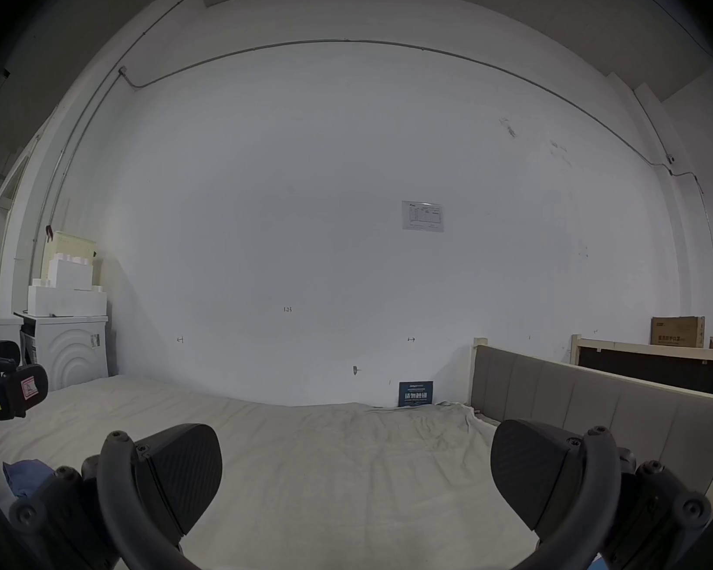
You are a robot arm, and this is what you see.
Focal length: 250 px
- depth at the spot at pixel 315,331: 1.16 m.
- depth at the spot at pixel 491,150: 1.32 m.
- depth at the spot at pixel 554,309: 1.21 m.
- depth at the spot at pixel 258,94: 1.33 m.
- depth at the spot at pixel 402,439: 0.74 m.
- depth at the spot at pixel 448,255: 1.23 m.
